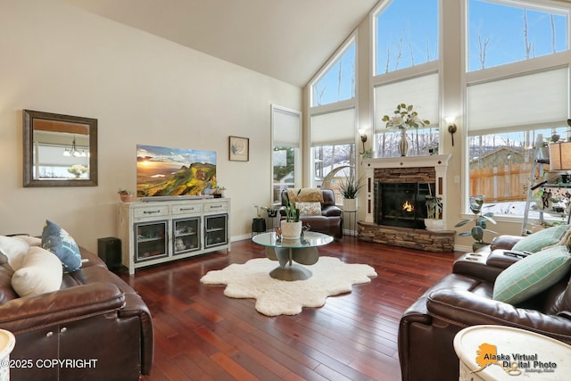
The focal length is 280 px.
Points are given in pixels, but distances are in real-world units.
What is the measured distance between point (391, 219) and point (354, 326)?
370 cm

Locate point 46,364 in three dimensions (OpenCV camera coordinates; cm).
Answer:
(-109, 80, 130)

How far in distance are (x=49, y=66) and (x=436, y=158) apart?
5825mm

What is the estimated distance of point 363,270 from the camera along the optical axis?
3.73 metres

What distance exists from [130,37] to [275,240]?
3.70 m

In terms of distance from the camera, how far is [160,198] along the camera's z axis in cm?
423

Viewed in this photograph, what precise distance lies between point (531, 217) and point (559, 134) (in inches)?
49.4

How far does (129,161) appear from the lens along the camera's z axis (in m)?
4.23

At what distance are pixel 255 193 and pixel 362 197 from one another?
7.44 ft

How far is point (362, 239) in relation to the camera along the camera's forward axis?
5742 mm

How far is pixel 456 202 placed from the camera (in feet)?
16.1

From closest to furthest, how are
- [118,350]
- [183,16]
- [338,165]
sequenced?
[118,350] < [183,16] < [338,165]

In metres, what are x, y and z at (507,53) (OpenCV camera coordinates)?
(3.50, -2.15, 4.49)

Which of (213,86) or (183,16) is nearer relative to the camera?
(183,16)

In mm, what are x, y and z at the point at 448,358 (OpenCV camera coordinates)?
(751, 773, 1312)

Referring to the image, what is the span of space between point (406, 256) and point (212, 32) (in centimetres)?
488

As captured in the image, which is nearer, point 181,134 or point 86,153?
point 86,153

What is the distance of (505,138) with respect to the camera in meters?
4.54

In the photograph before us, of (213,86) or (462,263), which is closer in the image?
(462,263)

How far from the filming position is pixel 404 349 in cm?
147

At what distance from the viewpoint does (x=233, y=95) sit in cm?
559

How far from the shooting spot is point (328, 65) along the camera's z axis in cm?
661

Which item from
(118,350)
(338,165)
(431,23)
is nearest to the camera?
(118,350)
